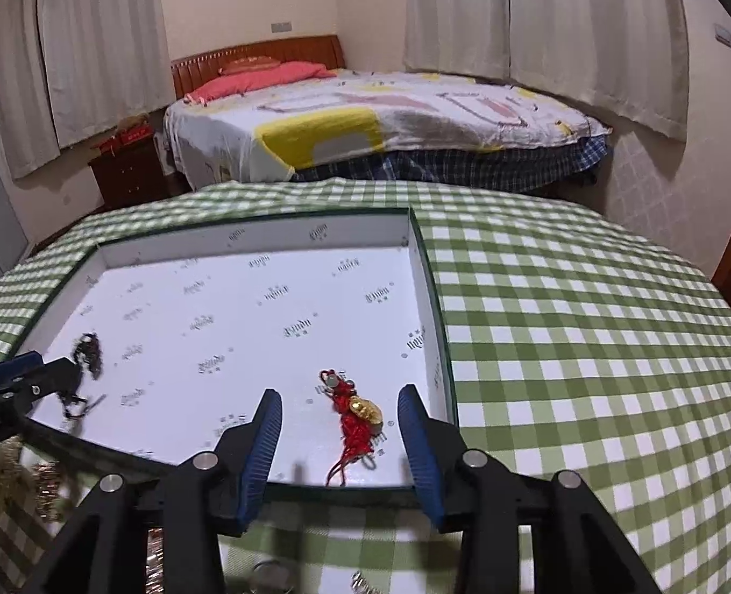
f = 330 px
Tell me how far into the scene the spot at pixel [590, 133] sits, measured from the camera. Give it in inches. Just the number.
Answer: 37.4
Depth-wise, which is further back, the spot at pixel [297, 389] or the spot at pixel [552, 138]?
Answer: spot at pixel [552, 138]
Could you check which is nearer to the camera, the spot at pixel [89, 182] or the spot at pixel [354, 104]?
Answer: spot at pixel [354, 104]
I'd like the distance from the camera to the spot at pixel [269, 255]. Give it in inches. Just the number.
Answer: 10.7
